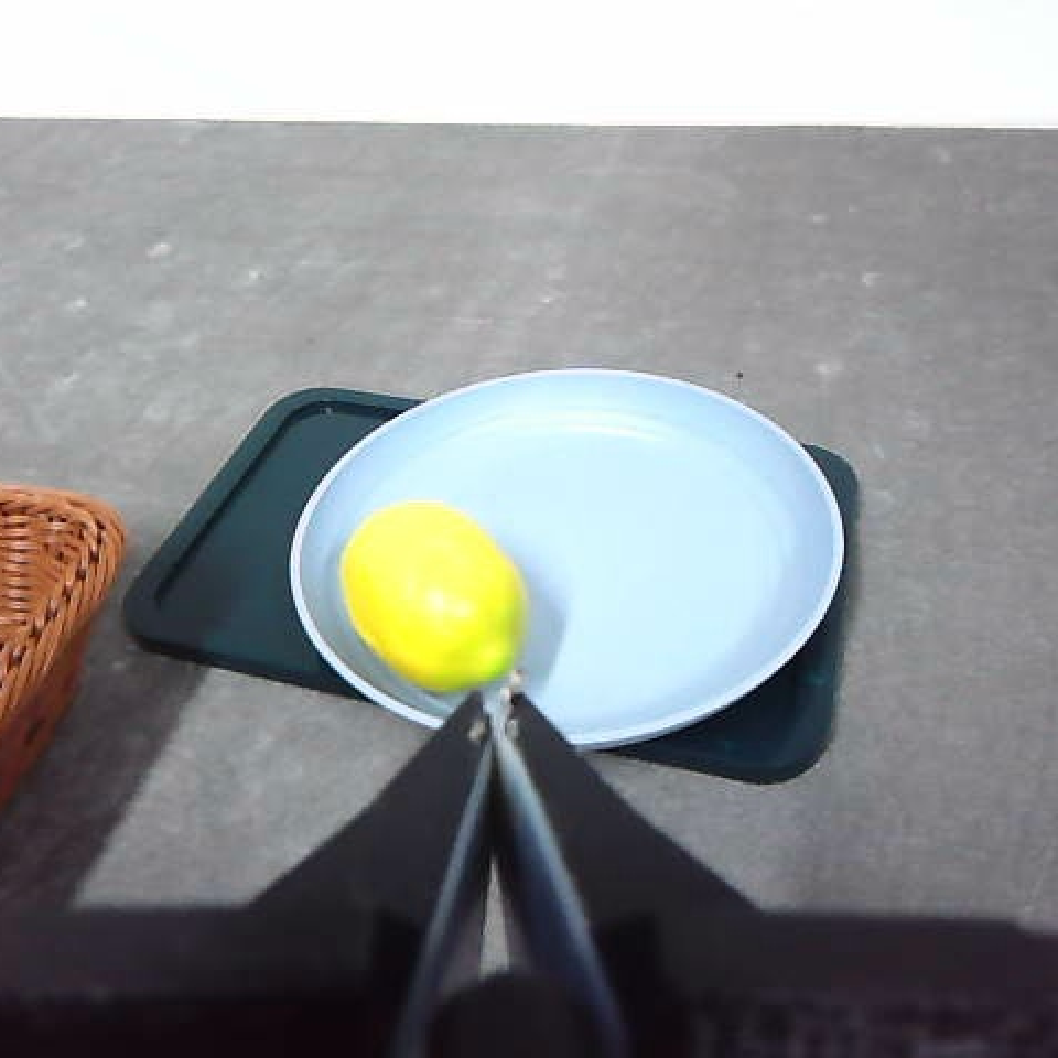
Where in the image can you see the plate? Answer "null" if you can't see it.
(x=655, y=527)
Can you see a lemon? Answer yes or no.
yes
